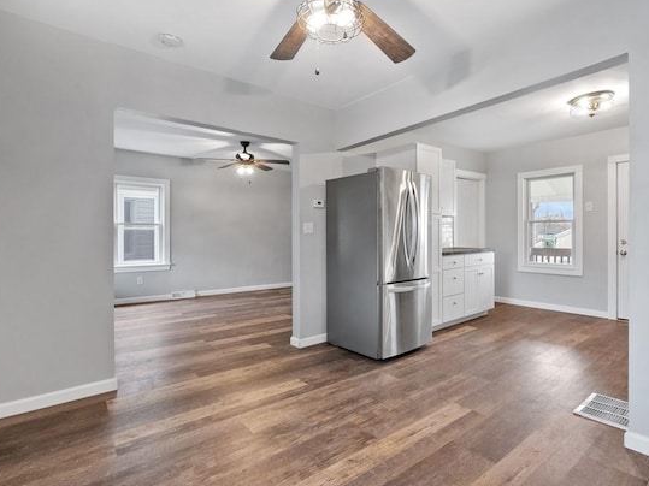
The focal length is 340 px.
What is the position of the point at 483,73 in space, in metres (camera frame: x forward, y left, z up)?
(2.52, -1.21, 1.28)

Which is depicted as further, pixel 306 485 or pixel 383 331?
pixel 383 331

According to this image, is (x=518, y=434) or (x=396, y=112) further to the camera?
(x=396, y=112)

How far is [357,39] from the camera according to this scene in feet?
8.30

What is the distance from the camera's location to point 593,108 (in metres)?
3.40

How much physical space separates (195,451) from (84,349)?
52.4 inches

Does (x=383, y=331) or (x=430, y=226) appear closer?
(x=383, y=331)

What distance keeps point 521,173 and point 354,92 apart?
11.6 ft

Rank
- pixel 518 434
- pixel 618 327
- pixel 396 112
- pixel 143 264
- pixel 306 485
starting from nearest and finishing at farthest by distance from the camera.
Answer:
pixel 306 485 → pixel 518 434 → pixel 396 112 → pixel 618 327 → pixel 143 264

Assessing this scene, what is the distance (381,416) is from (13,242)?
8.79 ft

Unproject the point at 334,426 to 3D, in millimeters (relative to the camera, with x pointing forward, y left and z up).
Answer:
(2118, -67, -1126)

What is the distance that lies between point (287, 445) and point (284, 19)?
2676mm

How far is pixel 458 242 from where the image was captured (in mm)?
5634

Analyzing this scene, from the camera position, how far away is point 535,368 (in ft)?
9.47

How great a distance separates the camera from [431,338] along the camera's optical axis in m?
3.67

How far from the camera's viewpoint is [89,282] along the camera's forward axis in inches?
106

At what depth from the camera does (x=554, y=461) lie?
1704 millimetres

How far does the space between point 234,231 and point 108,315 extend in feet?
15.2

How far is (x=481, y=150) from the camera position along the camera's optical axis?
5.79 m

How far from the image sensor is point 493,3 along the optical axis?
2.07 metres

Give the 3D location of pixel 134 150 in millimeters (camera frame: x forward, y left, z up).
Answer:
(6168, 3243, 1585)

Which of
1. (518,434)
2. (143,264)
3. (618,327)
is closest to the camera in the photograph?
(518,434)

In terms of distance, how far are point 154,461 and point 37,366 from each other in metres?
1.29
